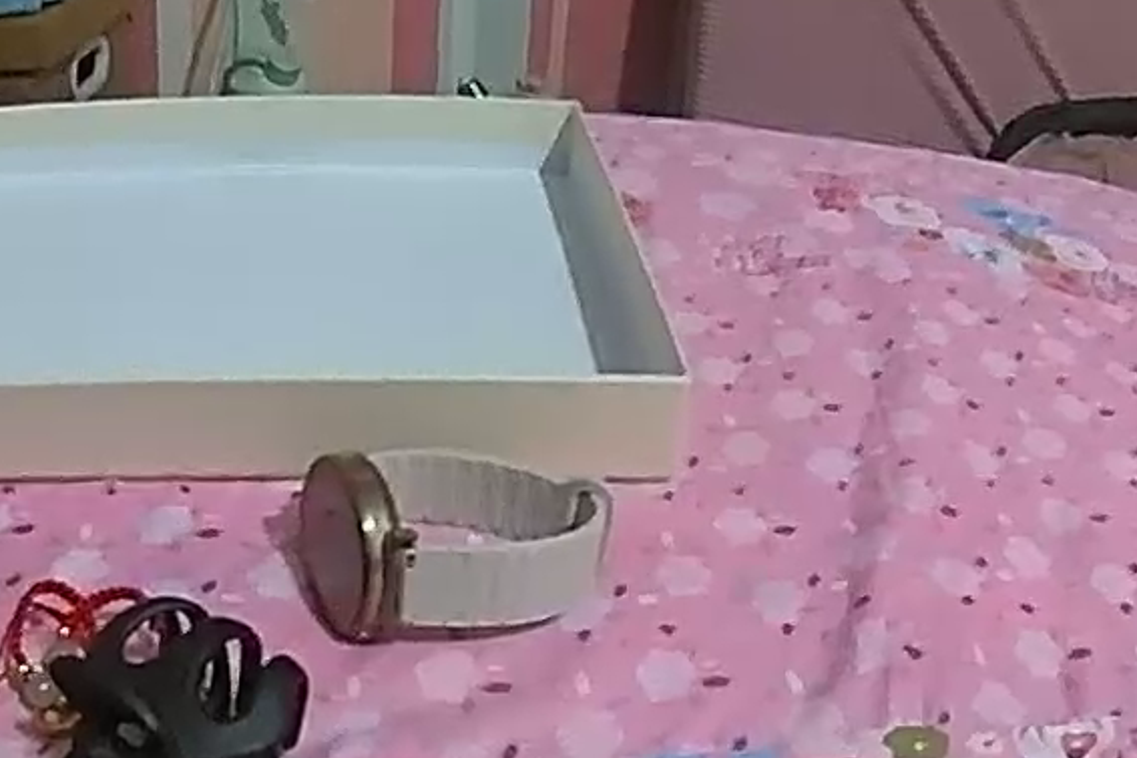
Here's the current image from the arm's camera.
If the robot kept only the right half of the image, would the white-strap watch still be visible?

no

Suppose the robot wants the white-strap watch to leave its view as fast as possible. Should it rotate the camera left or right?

right

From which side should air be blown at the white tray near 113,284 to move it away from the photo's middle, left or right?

right

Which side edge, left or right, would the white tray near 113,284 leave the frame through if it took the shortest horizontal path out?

left

